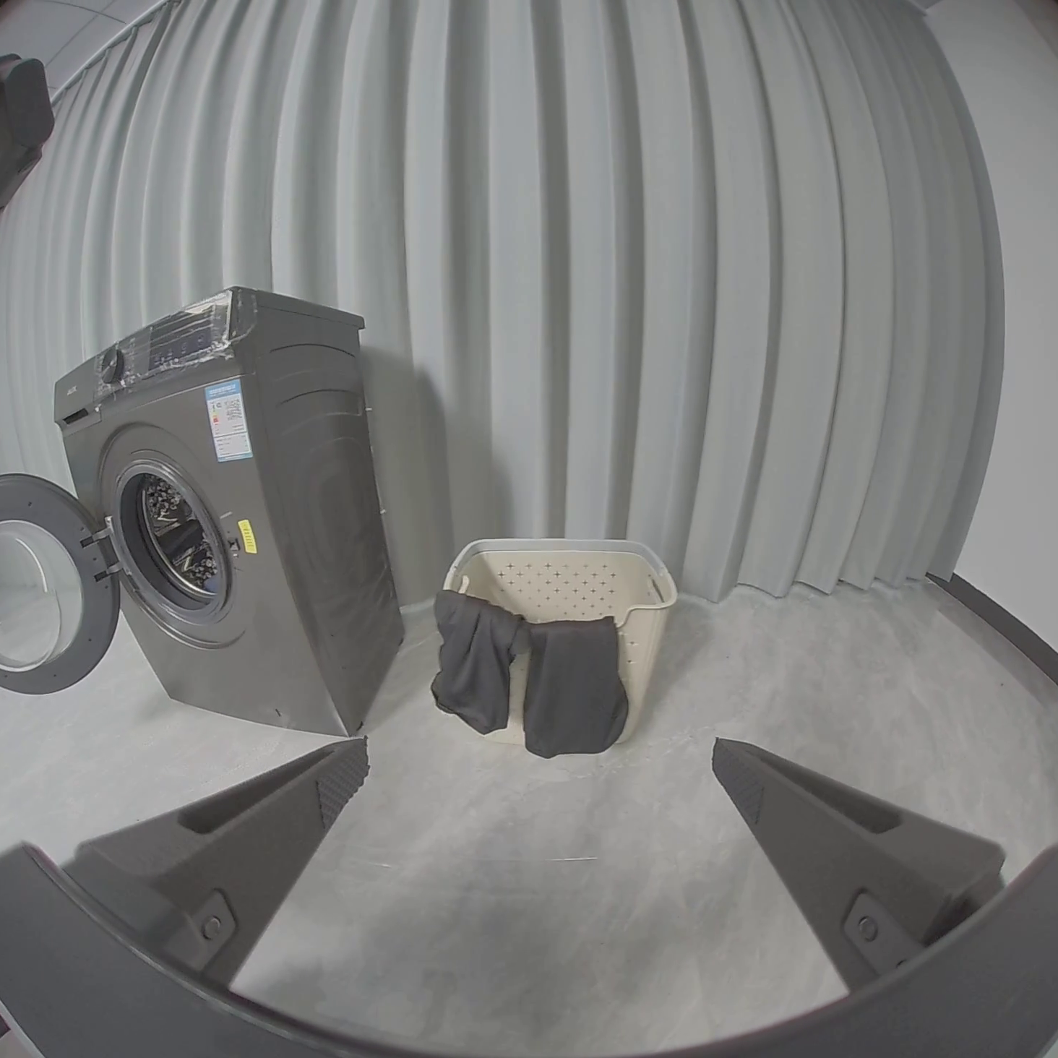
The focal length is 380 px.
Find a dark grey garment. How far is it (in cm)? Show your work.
Position in the image: (575, 695)
Endpoints: (526, 691), (621, 684)
Apparent size = sqrt((621 - 526)^2 + (691 - 684)^2) = 95 px
Actual size: about 15.0 cm
Depth = focal length * actual size / apparent size = 380 * 15.0 / 95 = 60.0 cm
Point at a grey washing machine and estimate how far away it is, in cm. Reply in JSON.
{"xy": [223, 514], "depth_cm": 49.0}
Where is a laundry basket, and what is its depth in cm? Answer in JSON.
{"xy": [541, 579], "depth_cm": 81.2}
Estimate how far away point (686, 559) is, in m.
1.156
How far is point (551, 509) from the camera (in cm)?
103.7
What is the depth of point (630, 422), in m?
0.957
